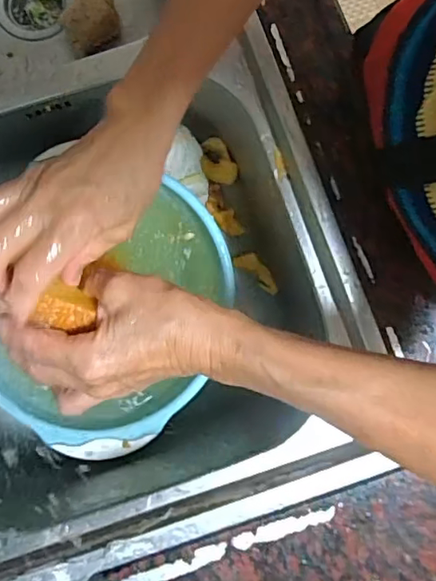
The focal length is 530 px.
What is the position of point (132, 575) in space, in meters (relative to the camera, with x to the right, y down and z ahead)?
(-0.070, 0.199, 0.466)

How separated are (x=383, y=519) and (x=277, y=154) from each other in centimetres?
29.4

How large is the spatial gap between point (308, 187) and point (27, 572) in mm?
371

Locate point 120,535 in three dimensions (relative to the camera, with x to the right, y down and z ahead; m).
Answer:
(-0.079, 0.173, 0.462)

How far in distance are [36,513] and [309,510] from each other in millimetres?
216

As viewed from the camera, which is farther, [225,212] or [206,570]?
[225,212]

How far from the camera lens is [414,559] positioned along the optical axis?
488 mm

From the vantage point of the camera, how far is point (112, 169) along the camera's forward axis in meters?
0.289

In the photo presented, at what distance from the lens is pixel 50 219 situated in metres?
0.281

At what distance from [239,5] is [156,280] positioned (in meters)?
0.178

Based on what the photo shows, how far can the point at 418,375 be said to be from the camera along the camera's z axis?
0.992ft

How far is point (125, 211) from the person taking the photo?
0.302 metres

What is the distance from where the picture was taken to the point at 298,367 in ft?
1.005

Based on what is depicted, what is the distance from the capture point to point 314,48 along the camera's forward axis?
459mm

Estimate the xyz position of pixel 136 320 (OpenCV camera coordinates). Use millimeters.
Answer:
(-49, 12, 315)

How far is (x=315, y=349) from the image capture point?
1.022 ft

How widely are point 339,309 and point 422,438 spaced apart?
19.6 centimetres

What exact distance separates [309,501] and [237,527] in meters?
0.058

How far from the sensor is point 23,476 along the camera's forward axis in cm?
50.6
